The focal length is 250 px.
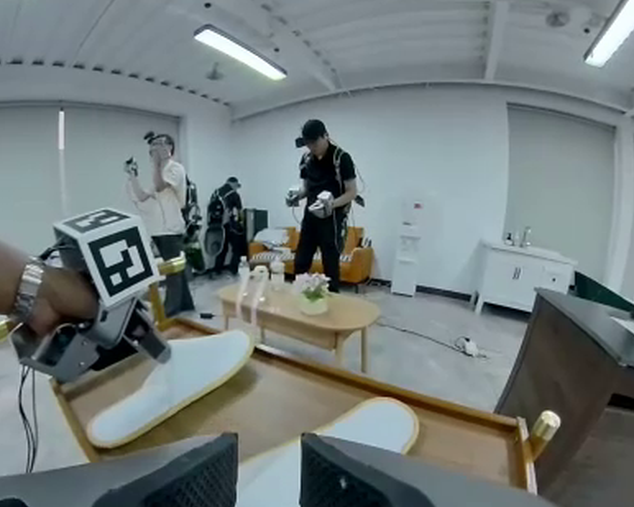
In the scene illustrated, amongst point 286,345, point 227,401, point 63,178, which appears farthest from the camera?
point 63,178

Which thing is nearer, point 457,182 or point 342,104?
point 457,182

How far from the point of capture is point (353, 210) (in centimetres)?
355.8

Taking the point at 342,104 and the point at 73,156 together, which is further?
the point at 342,104

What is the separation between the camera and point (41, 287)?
0.13 m

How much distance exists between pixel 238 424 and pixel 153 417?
108mm

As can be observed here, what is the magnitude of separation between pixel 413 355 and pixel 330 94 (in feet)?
11.25

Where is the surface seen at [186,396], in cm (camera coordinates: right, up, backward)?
(-16.2, -17.6, -24.7)

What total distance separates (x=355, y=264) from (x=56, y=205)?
3641 mm

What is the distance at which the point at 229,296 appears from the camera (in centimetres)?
136.4

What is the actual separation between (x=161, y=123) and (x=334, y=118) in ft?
8.02

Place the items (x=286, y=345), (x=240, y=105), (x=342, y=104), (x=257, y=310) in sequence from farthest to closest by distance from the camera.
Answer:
1. (x=240, y=105)
2. (x=342, y=104)
3. (x=286, y=345)
4. (x=257, y=310)

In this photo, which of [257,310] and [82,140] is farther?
[82,140]

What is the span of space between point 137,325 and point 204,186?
3987 mm

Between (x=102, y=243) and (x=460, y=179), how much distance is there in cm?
350.0

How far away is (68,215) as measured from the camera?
2.07 m

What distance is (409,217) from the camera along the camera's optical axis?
121.14 inches

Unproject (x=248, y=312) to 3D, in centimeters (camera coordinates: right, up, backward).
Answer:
(-35.0, -30.1, -122.3)

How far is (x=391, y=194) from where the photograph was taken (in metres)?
3.32

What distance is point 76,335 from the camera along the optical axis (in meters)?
0.14

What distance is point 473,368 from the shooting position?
152.1cm

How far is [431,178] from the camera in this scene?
10.145ft

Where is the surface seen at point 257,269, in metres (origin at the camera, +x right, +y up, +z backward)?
(-0.317, -0.082, -1.303)
